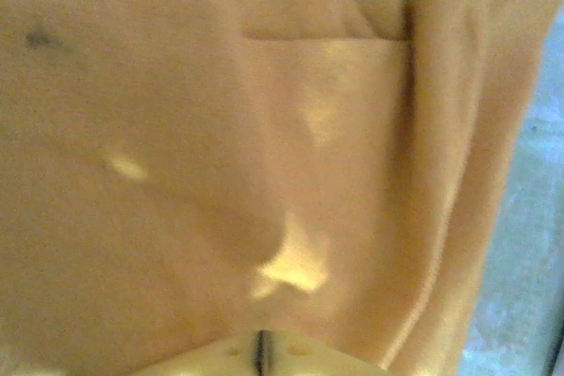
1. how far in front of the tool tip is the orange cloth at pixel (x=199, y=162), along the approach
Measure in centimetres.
0.8
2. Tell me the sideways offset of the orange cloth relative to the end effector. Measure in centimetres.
left 1.5
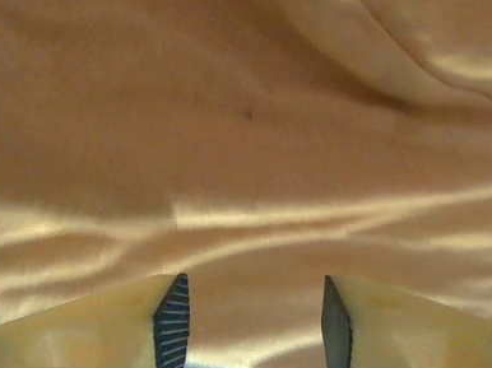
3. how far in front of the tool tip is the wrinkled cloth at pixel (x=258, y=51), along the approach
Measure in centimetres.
2.6
